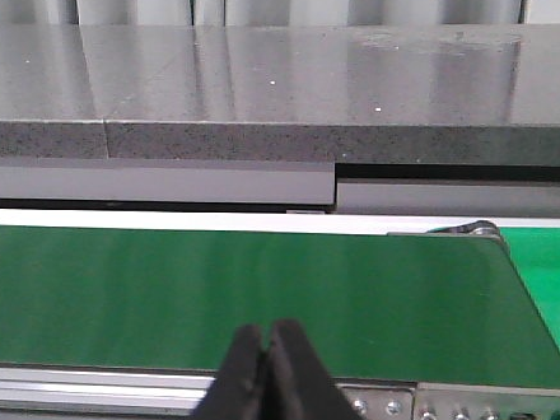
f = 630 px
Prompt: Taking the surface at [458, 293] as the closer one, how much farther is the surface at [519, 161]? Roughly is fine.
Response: 22 centimetres.

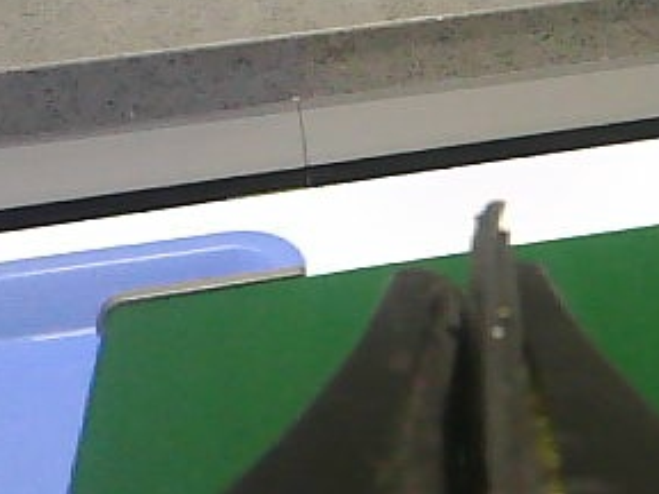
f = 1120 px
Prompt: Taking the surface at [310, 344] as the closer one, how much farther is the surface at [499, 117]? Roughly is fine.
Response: 20 centimetres.

